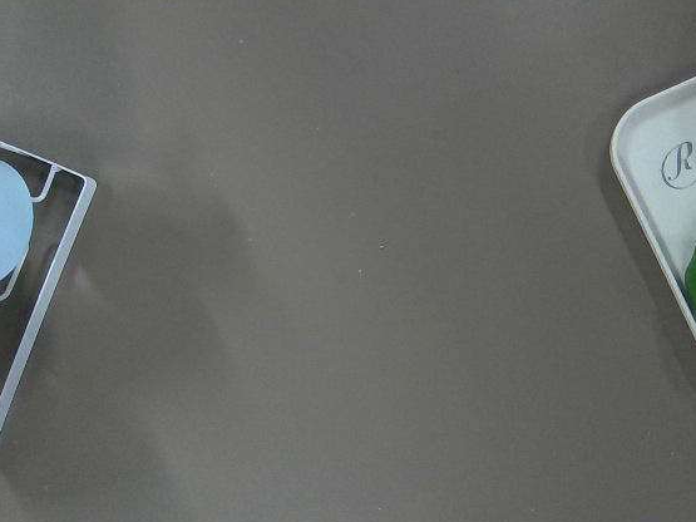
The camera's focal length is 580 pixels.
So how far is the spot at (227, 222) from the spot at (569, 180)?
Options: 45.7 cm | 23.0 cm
23.0 cm
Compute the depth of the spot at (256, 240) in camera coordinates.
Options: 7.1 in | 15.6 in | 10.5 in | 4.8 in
15.6 in
